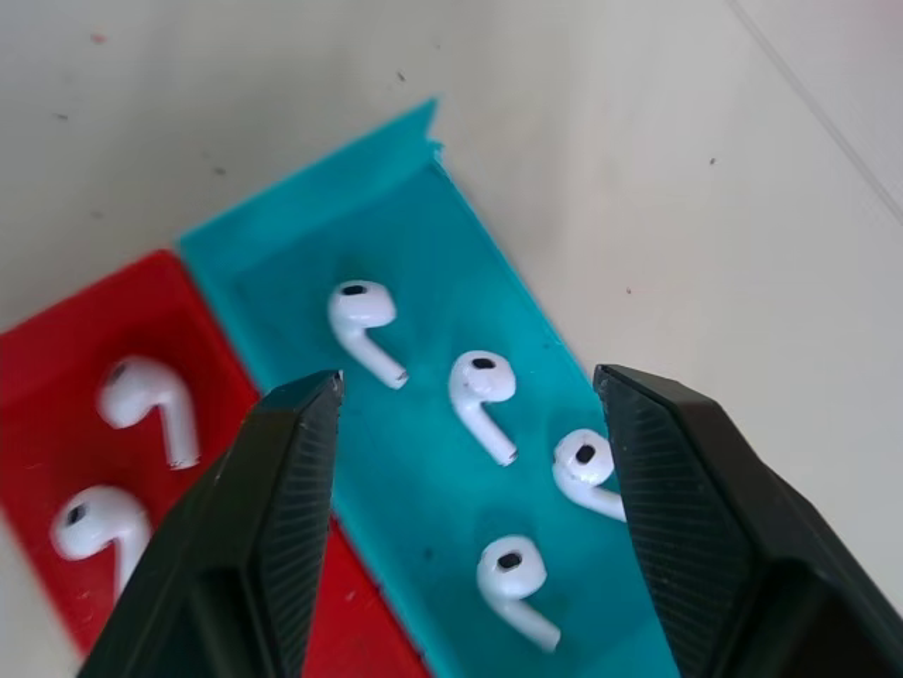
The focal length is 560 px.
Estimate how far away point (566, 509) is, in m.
0.170
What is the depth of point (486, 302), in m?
0.177
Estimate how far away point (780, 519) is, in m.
0.061
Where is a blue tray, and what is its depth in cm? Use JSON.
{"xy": [377, 212], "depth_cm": 17.3}
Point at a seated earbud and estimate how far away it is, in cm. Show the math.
Pixel: (584, 465)
Endpoints: (575, 431), (592, 509)
Span in the image = sqrt((592 - 575)^2 + (509 - 431)^2) = 80 px
True span: about 2.3 cm
Depth = focal length * true span / span in the image = 560 * 2.3 / 80 = 16.1 cm
